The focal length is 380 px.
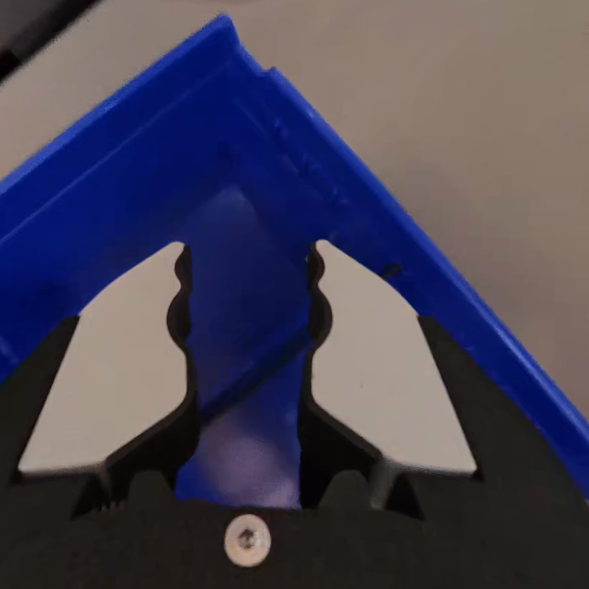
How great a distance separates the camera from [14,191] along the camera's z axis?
161 mm

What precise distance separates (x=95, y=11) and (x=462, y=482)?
0.359 metres

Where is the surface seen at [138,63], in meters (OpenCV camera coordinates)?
(-0.118, -0.173, 0.264)

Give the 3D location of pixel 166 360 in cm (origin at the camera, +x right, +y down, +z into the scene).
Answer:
(-2.8, 1.4, 7.8)

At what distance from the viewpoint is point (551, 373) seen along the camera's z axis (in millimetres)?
279

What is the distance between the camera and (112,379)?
7.3 centimetres

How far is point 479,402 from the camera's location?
0.077 meters

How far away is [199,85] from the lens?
7.45 inches

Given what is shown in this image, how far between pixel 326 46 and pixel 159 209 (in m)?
0.169

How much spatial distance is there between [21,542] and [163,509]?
2.0 centimetres

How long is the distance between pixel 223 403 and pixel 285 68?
24.1 cm

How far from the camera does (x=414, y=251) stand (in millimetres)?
178

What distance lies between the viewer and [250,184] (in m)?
0.266

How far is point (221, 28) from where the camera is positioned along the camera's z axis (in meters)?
0.167

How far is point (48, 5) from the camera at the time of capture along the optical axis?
260 mm

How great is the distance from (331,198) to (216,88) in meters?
0.088

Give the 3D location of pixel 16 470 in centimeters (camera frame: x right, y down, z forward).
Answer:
(-4.4, 2.8, 5.7)
